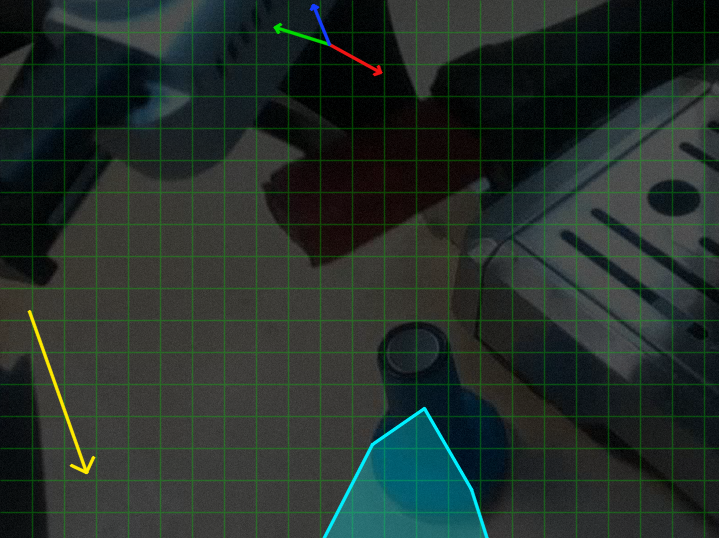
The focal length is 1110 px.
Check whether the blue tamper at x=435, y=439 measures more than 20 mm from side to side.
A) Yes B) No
A
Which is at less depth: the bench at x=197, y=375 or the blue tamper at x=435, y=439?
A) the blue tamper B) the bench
A
